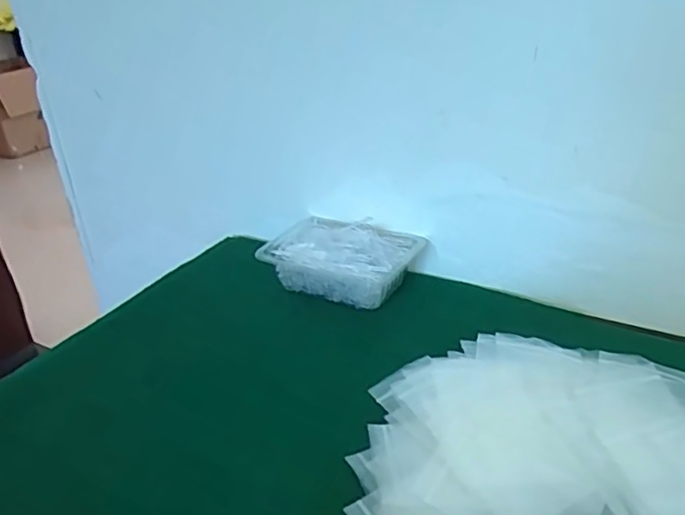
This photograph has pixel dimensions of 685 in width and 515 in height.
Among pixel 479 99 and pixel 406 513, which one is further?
pixel 479 99

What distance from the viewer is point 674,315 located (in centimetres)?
65.1

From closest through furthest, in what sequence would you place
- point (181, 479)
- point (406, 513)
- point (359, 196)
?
point (406, 513) < point (181, 479) < point (359, 196)

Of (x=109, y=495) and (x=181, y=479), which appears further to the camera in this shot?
(x=181, y=479)

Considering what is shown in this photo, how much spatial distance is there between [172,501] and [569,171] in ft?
1.891

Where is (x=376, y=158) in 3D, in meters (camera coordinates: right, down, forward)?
(0.043, -0.127, 0.781)

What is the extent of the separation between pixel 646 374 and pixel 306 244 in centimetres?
38.9

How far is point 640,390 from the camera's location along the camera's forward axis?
1.663 feet

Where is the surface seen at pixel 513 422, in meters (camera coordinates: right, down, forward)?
(0.138, 0.133, 0.490)

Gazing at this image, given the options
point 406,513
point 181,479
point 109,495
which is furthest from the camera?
point 181,479

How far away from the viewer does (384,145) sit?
2.544ft

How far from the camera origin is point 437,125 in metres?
0.735

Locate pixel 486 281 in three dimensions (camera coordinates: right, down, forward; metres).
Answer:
(0.171, 0.029, 0.720)

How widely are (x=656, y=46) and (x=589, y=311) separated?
28.9 cm

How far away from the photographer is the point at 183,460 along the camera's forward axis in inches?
27.11

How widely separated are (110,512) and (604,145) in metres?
0.652

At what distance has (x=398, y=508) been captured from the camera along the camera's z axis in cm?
43.9

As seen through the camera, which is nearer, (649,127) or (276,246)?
(649,127)

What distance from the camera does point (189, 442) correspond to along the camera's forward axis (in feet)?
2.273

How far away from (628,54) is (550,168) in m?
0.139

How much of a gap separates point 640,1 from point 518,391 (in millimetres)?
422

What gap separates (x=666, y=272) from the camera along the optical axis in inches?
25.74

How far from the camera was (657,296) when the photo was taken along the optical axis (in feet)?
2.160
